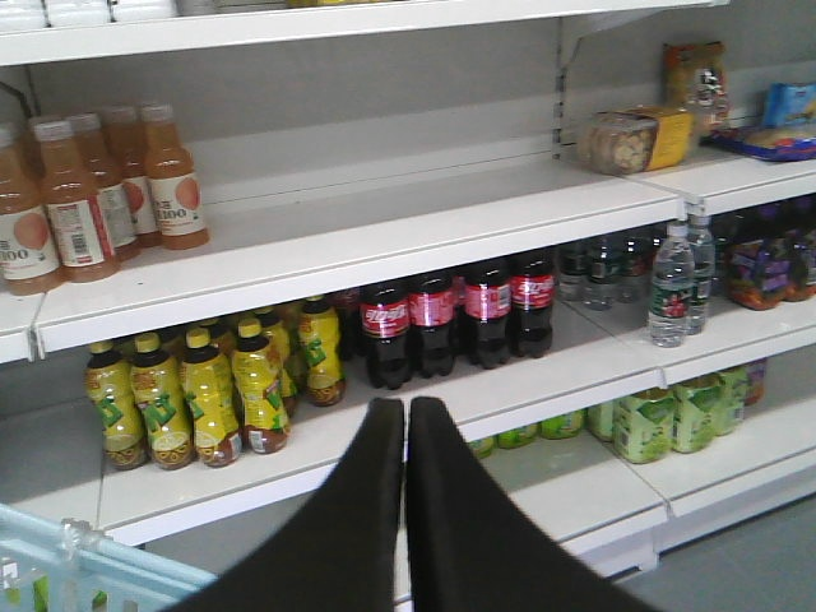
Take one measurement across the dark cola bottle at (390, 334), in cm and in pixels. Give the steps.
Real size ≈ 6.8 cm
Edges: (365, 337), (407, 333)
Size in pixels = √((407 - 365)² + (337 - 333)²) = 42 px
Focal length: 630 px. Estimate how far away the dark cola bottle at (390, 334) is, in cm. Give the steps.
Depth = focal length × real size / size in pixels = 630 × 6.8 / 42 = 102.0 cm
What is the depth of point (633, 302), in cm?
129.0
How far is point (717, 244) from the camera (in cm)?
124.1
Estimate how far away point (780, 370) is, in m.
1.47
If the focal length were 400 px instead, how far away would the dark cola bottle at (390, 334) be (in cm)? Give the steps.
Depth = focal length × real size / size in pixels = 400 × 6.8 / 42 = 64.8 cm
